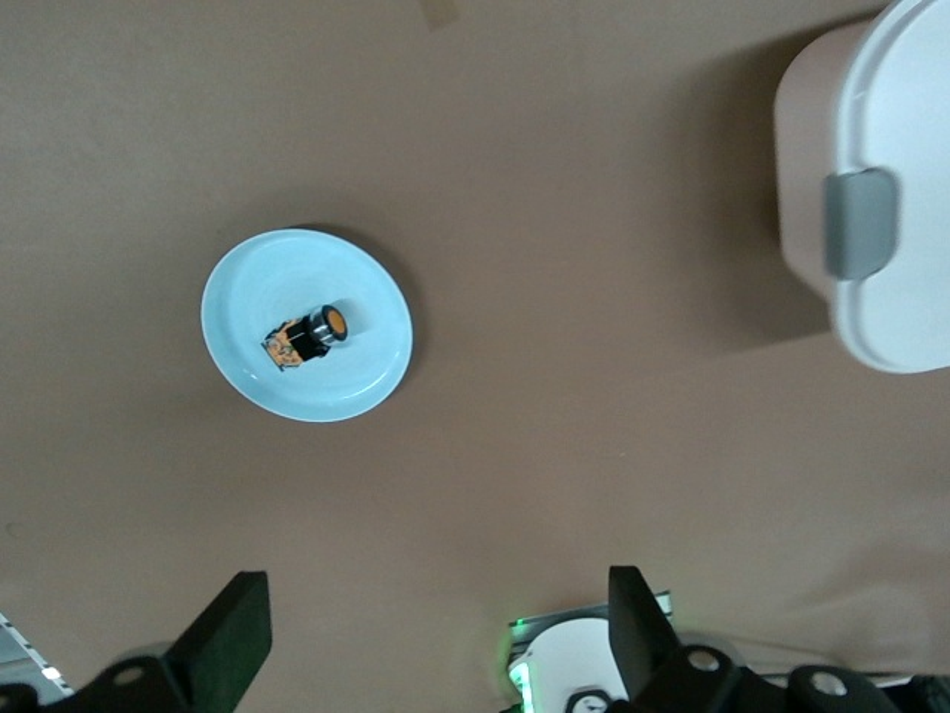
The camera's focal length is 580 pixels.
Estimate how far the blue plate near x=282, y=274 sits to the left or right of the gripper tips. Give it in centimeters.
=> 16.2 centimeters to the left
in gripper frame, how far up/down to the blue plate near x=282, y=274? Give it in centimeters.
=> 11.0 centimeters up
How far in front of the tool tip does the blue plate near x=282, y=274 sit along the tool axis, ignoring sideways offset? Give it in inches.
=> 13.7 inches
